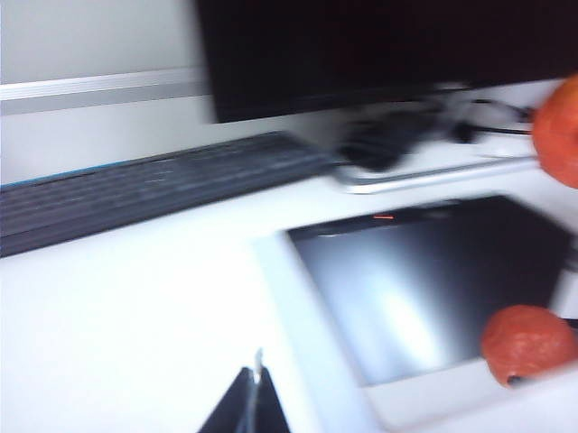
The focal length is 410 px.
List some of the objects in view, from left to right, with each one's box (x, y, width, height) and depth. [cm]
1. black keyboard: [0, 132, 334, 125]; 37.0 cm
2. black monitor: [197, 0, 381, 122]; 38.5 cm
3. black tablet: [289, 196, 283, 189]; 28.4 cm
4. black cable: [471, 98, 64, 24]; 65.2 cm
5. red round fruit: [481, 305, 97, 80]; 23.2 cm
6. red round fruit: [532, 75, 46, 113]; 24.7 cm

